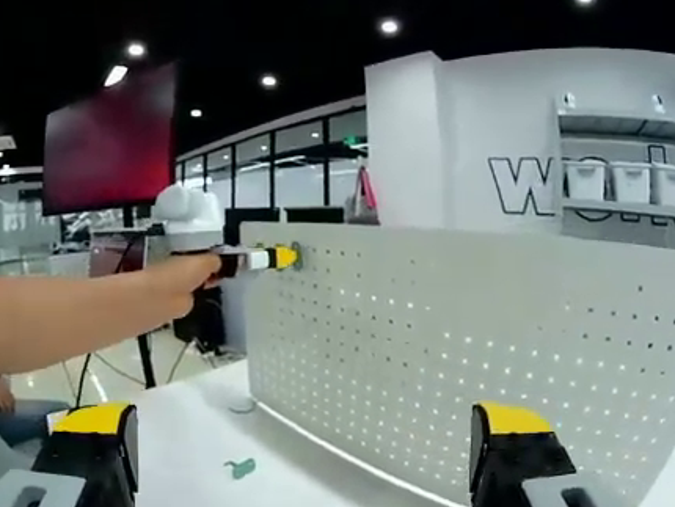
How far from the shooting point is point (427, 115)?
8.205 ft

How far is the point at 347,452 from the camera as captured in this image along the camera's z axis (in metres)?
0.465

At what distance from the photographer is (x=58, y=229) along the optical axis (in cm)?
408.0

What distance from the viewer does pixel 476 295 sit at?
32.5 centimetres

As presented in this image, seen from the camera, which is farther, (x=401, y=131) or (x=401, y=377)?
(x=401, y=131)

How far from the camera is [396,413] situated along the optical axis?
40.2cm

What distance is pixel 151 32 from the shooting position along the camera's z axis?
2282 mm

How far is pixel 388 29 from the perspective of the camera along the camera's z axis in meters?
2.125

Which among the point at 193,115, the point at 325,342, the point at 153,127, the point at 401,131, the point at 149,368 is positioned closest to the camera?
the point at 325,342

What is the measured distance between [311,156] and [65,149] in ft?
12.513

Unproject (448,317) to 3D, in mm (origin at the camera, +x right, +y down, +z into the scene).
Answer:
(123, 70, 349)

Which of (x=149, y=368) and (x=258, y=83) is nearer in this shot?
(x=149, y=368)

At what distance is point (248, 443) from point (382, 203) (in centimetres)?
256.6

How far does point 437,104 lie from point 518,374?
8.588 ft

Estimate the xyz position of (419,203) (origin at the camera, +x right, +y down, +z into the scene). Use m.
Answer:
(0.682, -0.410, 2.653)

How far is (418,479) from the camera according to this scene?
38.0cm

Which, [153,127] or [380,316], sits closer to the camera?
[380,316]

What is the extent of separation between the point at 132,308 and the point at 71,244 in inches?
191.05

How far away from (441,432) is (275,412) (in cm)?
34.7

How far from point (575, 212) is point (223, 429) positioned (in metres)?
2.644

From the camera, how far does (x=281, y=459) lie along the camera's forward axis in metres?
0.458

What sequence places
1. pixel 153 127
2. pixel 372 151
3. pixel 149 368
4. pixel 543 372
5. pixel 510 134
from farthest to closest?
pixel 372 151
pixel 510 134
pixel 149 368
pixel 153 127
pixel 543 372

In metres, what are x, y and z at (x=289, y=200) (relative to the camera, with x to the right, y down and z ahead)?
(-0.678, -0.765, 4.671)
